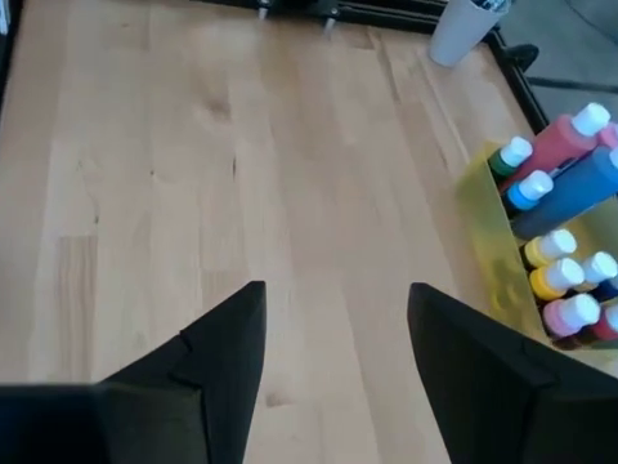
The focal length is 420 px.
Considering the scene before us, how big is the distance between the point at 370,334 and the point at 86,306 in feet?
0.865

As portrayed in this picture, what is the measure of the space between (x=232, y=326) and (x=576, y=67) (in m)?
3.030

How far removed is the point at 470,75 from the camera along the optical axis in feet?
2.251

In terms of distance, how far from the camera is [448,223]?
1.705ft

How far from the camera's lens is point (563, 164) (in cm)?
45.7

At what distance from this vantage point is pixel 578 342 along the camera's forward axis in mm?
425

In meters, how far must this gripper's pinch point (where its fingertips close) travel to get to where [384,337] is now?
0.333

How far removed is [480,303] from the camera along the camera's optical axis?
1.564 ft

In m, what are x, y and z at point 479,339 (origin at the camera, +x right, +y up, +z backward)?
(0.030, -0.019, -0.074)

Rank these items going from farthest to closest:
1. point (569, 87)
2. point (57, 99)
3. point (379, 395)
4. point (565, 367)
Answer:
point (569, 87)
point (57, 99)
point (379, 395)
point (565, 367)

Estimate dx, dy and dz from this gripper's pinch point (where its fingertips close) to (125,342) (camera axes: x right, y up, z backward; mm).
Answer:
(-165, -76, -244)

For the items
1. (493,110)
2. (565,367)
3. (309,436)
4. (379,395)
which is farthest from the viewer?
(493,110)

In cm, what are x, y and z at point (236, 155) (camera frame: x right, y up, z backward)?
(-8.3, 8.7, -47.7)

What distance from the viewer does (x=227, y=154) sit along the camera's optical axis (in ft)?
1.556

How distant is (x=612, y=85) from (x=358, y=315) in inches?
112.53

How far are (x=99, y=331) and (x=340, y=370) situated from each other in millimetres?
216

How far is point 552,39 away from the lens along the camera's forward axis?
2.552 m

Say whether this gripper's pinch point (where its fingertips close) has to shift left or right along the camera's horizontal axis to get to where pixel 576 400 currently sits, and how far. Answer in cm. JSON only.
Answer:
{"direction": "right", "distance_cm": 2.5}

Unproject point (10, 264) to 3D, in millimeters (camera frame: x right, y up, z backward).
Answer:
(-258, -29, -356)

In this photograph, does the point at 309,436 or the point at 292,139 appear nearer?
the point at 309,436

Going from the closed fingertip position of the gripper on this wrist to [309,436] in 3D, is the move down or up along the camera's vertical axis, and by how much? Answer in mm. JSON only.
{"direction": "down", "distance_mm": 158}

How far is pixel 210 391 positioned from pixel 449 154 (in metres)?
0.573

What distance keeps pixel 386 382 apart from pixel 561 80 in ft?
8.432

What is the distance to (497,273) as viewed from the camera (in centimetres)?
47.0

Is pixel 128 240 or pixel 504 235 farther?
pixel 504 235

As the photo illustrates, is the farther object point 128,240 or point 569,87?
point 569,87

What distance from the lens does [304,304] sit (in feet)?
1.363
